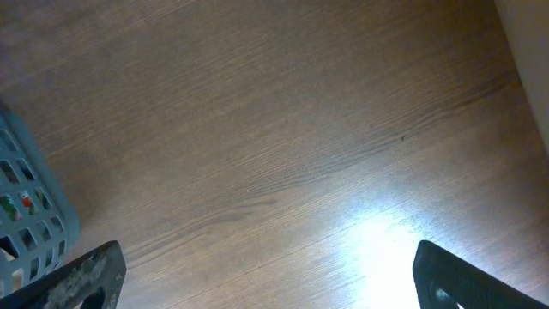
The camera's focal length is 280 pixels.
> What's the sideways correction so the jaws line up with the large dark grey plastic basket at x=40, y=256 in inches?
8.9 in to the left.
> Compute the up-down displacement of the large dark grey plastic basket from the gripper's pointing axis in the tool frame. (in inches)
5.2 in down.
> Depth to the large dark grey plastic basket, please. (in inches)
~10.6 in.
